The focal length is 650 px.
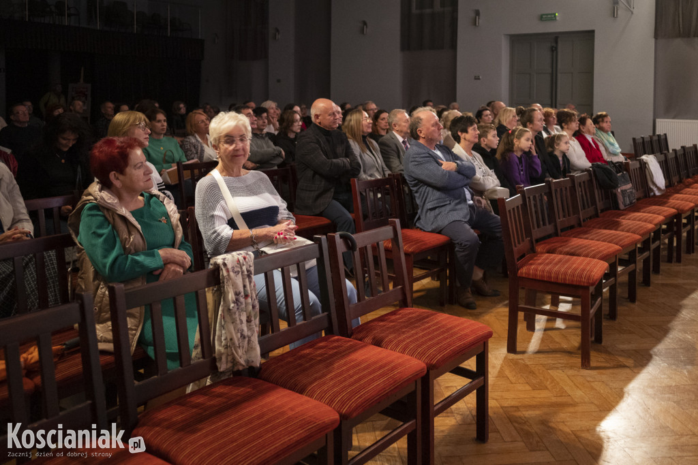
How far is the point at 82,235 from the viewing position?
7.34 ft

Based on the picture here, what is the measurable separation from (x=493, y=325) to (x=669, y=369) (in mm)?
983

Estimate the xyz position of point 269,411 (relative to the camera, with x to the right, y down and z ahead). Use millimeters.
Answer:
(-215, 485, 1770)

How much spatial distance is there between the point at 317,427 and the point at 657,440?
155 centimetres

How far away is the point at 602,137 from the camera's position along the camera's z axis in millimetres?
7418

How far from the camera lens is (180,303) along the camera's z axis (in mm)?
1879

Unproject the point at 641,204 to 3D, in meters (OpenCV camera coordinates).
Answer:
(2.44, -0.23, 5.44)

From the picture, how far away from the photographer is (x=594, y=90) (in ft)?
35.9

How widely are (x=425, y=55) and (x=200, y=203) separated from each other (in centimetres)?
1044

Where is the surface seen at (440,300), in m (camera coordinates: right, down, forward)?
(0.60, 0.45, 4.28)

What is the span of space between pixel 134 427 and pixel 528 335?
258 cm

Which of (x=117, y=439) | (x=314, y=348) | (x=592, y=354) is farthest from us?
(x=592, y=354)

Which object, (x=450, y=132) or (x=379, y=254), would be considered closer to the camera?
(x=379, y=254)

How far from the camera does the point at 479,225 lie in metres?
4.55

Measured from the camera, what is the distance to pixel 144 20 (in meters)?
13.1

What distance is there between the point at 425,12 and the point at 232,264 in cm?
1127

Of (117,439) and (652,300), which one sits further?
(652,300)

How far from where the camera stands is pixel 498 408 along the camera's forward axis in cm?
283

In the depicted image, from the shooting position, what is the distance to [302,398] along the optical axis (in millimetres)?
1860

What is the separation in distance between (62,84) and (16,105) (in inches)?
231

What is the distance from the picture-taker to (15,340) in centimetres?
151

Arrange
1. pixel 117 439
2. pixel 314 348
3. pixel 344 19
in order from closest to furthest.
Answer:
1. pixel 117 439
2. pixel 314 348
3. pixel 344 19

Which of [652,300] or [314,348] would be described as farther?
[652,300]
